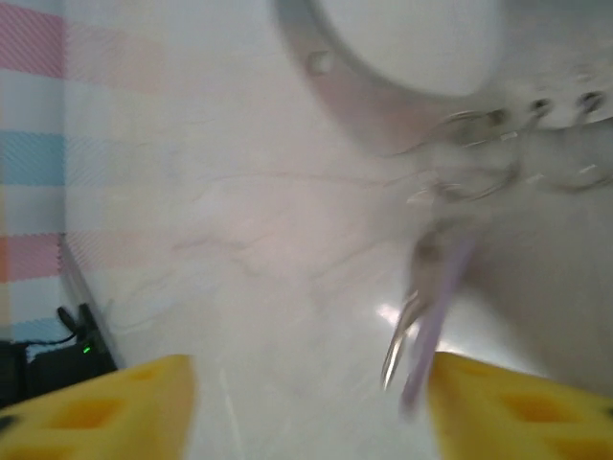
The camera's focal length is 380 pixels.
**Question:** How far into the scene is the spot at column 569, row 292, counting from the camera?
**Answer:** 3.5 inches

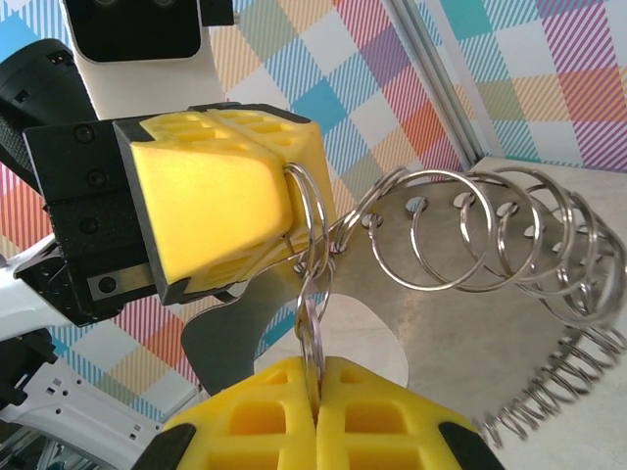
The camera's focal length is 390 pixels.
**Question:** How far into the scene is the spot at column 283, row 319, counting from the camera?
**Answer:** 33.7 inches

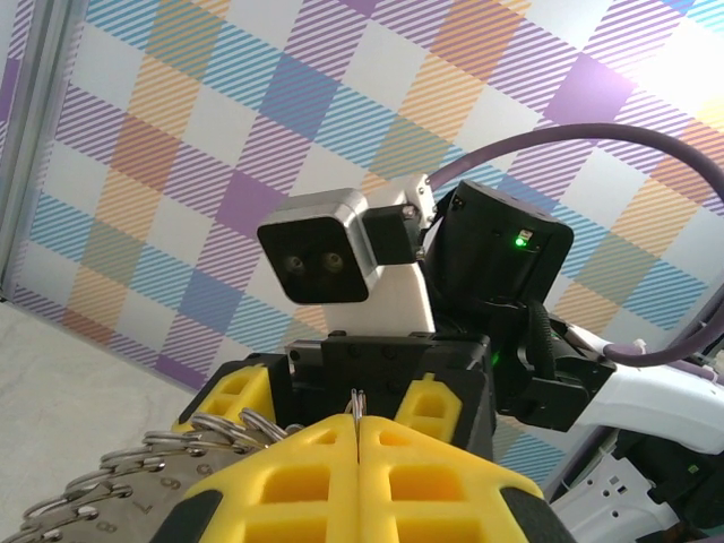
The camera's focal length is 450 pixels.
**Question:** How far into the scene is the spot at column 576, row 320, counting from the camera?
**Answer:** 27.2 inches

